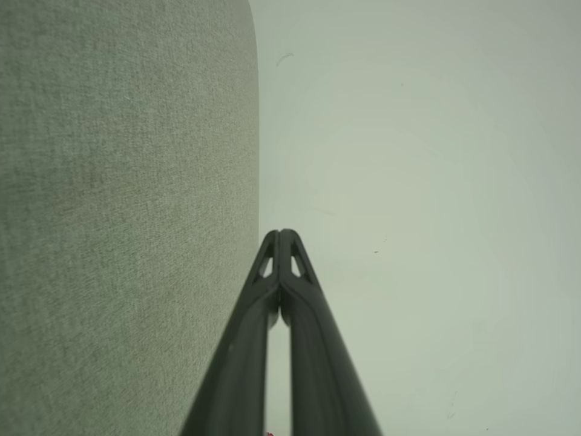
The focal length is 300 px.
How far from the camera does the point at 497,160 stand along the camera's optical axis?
43.2 cm

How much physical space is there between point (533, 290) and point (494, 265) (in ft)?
0.250

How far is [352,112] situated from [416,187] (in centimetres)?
14.7

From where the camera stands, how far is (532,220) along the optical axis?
439 mm

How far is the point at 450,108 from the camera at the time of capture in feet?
1.426

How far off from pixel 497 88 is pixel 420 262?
27.5 cm

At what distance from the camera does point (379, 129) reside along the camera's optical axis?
1.466 feet

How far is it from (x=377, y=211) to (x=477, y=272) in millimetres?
172

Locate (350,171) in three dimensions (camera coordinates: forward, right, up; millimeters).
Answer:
(459, 90, 71)

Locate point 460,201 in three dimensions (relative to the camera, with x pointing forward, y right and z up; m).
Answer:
(0.440, 0.245, 0.024)

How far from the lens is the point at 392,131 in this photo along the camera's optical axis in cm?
44.4

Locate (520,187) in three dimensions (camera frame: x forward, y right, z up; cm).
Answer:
(43.4, 33.0, 4.4)

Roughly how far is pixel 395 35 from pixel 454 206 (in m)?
0.271

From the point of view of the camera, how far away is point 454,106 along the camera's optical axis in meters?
0.434

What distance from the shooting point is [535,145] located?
430mm

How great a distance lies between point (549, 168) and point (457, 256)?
0.600 ft

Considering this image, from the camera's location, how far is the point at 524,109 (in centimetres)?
42.6

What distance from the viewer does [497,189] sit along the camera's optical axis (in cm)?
43.5
